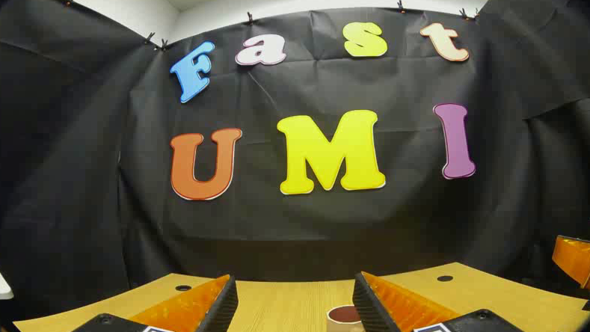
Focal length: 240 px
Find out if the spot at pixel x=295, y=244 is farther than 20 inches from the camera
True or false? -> true
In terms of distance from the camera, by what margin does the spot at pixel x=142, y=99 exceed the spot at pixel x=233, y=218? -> roughly 5.4 inches
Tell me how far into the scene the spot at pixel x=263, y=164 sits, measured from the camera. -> roughly 36.2 inches
